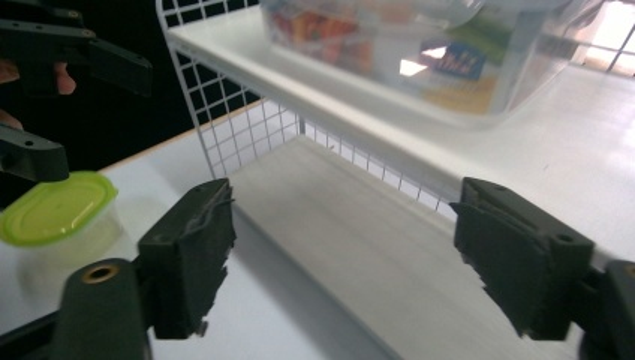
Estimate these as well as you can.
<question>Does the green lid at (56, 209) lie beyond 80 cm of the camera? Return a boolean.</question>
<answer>False</answer>
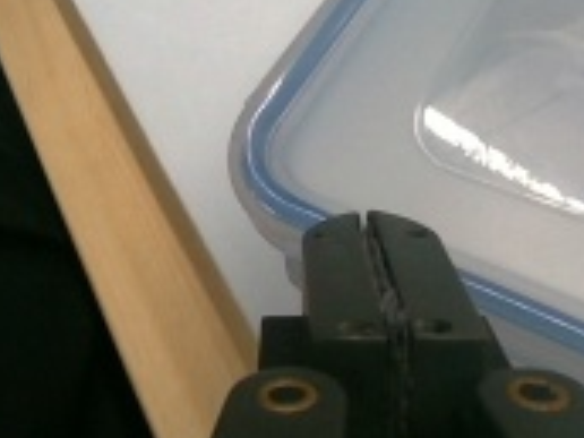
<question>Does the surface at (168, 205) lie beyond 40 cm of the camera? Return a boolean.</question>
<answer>False</answer>
